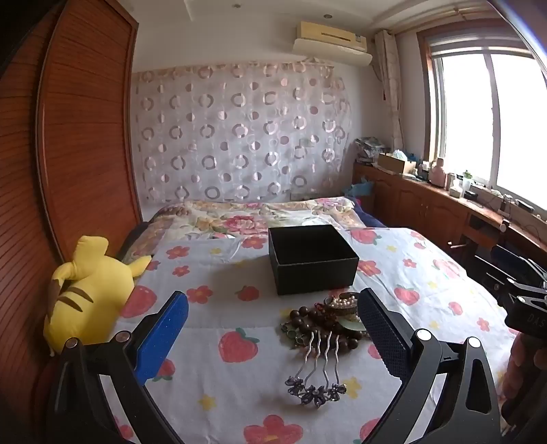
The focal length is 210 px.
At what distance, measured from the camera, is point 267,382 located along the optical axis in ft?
0.602

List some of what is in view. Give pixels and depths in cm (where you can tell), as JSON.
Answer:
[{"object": "yellow plush toy", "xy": [92, 290]}, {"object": "open black box", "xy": [313, 260]}, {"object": "wooden wardrobe", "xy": [68, 137]}, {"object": "bed", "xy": [219, 383], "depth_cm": 17.9}, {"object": "metal hair comb", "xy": [314, 394], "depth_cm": 16.1}]

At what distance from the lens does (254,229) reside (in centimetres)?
115.2

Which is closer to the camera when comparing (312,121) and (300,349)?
(300,349)

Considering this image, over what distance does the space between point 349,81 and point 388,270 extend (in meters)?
2.360

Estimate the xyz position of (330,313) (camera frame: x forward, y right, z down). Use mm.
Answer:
(257, 76, 108)

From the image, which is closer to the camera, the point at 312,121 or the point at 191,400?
the point at 191,400

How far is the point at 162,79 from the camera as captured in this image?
147.9cm

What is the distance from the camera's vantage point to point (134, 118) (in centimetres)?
158.3

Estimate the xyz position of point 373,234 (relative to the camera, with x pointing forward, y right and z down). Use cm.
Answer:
(49.6, 25.7, 0.6)

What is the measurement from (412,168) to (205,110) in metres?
2.055

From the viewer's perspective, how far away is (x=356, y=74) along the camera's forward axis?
1761mm

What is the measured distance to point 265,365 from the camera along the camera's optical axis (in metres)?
0.203

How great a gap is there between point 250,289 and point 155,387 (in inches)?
8.23

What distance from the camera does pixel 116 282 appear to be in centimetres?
49.4

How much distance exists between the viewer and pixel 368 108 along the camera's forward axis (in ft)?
6.417

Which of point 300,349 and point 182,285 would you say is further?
point 182,285

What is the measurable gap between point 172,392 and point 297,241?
333 millimetres
